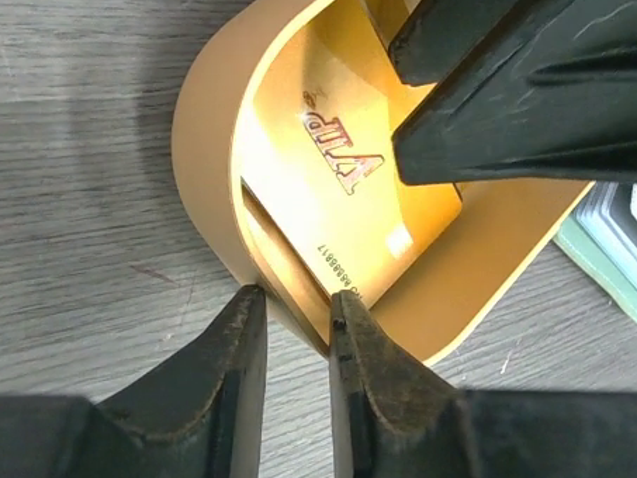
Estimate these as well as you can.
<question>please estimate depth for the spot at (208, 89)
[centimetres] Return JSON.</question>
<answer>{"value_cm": 12.7}</answer>
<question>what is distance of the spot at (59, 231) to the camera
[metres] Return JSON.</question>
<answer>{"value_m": 0.144}</answer>
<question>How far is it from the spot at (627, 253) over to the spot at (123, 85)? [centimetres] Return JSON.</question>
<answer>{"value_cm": 22.5}</answer>
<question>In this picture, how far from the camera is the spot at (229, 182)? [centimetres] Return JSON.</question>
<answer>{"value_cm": 11.8}</answer>
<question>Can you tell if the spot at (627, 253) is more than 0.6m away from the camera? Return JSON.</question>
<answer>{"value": false}</answer>
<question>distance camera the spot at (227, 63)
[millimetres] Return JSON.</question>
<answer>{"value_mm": 124}</answer>
